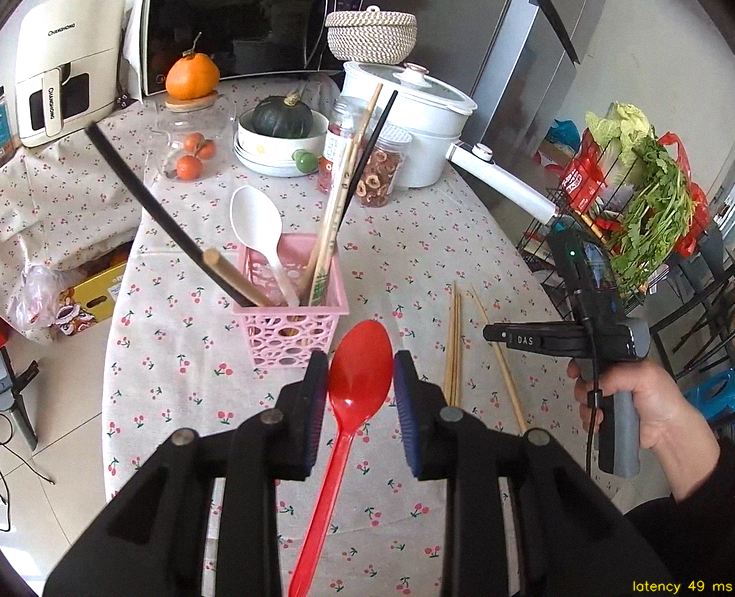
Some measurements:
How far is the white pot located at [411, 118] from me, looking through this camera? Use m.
0.36m
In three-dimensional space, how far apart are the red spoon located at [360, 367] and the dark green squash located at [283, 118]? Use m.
0.40m
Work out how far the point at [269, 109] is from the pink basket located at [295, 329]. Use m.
0.35m
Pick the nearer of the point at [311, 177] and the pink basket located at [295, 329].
The pink basket located at [295, 329]
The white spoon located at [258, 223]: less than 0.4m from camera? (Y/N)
Y
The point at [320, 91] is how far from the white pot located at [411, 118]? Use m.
0.38m
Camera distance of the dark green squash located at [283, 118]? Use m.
0.36m
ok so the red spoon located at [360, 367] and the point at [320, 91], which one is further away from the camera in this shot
The point at [320, 91]
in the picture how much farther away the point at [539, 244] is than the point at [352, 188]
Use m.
0.37m
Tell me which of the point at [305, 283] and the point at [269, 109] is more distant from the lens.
The point at [269, 109]
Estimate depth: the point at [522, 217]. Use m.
1.20m
